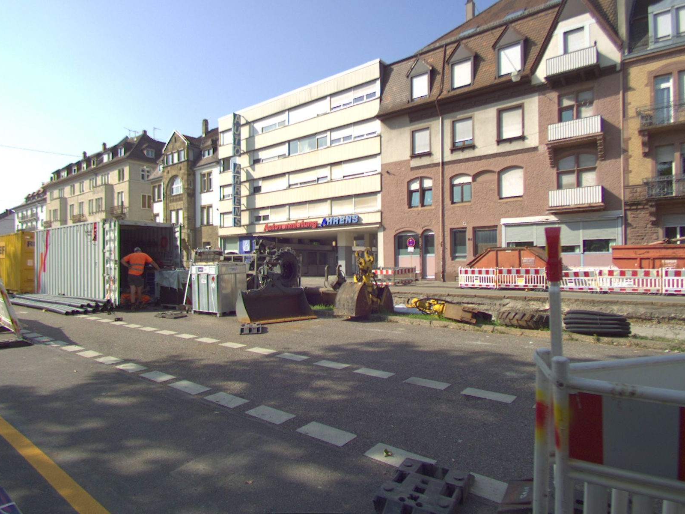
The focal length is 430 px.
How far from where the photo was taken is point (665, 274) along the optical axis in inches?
696

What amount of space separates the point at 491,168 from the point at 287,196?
17525 millimetres

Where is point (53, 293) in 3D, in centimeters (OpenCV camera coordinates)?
(-1032, 127, 1450)

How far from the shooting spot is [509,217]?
87.4 feet

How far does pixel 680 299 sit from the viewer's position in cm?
1528

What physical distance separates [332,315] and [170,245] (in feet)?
23.4

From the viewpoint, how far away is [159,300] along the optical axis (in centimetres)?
1297

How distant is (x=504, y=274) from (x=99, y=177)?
60546 millimetres

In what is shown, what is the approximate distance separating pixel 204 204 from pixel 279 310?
3826cm

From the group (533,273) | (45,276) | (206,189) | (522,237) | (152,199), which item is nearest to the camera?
(45,276)

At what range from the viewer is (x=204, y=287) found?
426 inches

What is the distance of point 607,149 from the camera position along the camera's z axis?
23756mm

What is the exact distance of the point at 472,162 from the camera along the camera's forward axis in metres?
27.9

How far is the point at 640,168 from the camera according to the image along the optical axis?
74.7 feet

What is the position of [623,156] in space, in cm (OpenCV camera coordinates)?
(1448, -503, 2326)

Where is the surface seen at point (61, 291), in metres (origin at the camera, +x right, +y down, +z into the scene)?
(-9.76, 1.16, 14.13)

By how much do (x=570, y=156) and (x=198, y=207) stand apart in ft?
116

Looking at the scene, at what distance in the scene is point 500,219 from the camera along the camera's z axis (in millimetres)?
26904

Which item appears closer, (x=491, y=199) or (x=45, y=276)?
(x=45, y=276)

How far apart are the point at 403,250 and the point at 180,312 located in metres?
21.0

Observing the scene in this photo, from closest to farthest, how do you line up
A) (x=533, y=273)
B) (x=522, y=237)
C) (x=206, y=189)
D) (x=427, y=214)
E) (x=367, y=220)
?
(x=533, y=273), (x=522, y=237), (x=427, y=214), (x=367, y=220), (x=206, y=189)

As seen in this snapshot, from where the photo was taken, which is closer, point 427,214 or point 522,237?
point 522,237

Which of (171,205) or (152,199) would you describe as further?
(152,199)
